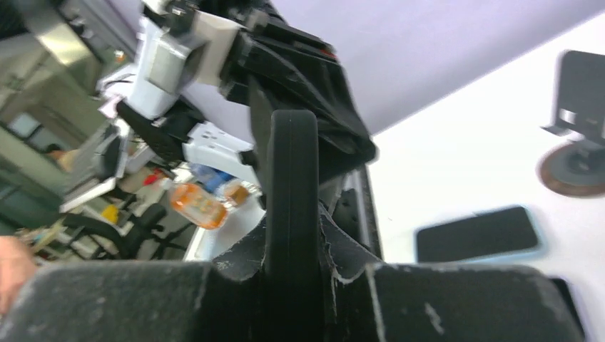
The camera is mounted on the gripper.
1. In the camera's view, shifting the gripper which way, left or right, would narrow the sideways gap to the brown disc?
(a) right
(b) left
(a)
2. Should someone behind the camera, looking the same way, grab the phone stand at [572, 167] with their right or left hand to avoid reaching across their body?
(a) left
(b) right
(b)
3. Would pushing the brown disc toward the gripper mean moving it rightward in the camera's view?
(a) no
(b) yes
(a)
